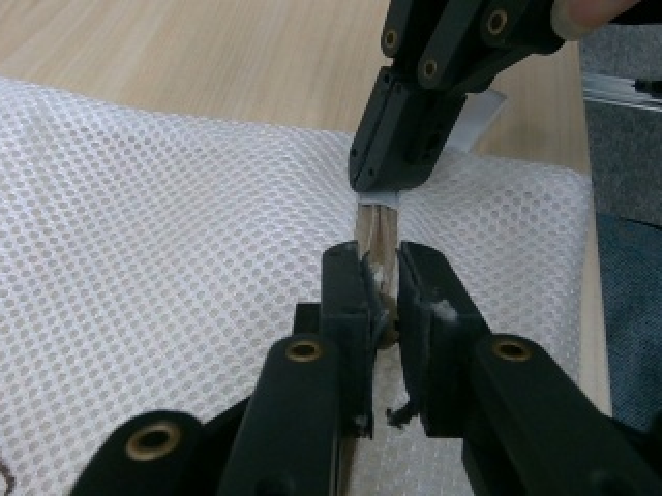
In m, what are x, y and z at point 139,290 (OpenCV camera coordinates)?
(-0.059, 0.013, 0.140)

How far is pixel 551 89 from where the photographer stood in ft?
0.633

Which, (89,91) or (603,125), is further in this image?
(603,125)

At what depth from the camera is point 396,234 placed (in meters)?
0.146

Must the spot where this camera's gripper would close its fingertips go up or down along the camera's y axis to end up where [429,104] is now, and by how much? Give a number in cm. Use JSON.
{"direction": "up", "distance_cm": 4.7}

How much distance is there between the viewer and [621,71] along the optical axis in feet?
3.556

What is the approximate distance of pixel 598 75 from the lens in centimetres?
105.9

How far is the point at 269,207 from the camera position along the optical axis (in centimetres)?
15.2

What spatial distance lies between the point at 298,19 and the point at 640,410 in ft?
0.753

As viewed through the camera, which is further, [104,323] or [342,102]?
[342,102]

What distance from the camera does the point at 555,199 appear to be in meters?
0.147

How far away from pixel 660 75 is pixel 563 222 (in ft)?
4.150

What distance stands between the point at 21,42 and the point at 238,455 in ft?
0.738

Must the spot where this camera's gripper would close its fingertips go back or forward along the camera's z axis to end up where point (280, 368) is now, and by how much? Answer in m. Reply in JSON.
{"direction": "back", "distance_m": 0.046}

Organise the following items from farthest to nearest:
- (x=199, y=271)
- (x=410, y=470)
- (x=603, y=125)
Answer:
(x=603, y=125) → (x=199, y=271) → (x=410, y=470)

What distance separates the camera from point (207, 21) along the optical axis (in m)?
0.210

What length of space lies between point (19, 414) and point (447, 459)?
115mm

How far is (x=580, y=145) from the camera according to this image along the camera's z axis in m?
0.178

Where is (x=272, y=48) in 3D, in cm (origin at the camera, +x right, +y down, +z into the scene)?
(-2.6, -9.0, 20.1)

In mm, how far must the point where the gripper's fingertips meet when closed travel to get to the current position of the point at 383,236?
36

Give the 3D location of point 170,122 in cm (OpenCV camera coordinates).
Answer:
(-6.0, -4.7, 17.0)

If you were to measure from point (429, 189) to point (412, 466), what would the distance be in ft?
0.285

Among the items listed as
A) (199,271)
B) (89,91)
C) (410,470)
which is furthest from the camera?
(89,91)

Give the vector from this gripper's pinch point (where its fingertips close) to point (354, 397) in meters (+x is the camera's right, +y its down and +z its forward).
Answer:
(-0.009, 0.019, -0.036)

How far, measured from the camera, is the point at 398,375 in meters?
0.112

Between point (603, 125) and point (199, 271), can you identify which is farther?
point (603, 125)

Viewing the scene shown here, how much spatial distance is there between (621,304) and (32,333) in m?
0.223
